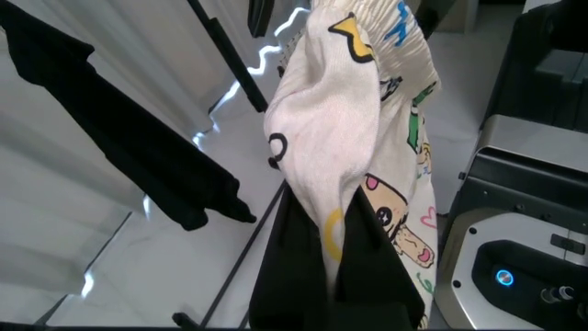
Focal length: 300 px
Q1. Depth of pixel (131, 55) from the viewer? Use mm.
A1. Somewhere near 1197 millimeters.

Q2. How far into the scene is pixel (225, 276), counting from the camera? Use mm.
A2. It's 1176 millimeters away.

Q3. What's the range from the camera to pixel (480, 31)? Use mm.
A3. Maybe 1345 millimeters.

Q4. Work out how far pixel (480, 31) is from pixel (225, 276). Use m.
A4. 1.541 meters

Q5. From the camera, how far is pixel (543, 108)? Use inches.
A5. It's about 14.1 inches away.

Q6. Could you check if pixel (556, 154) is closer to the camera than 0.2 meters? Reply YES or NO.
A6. NO.

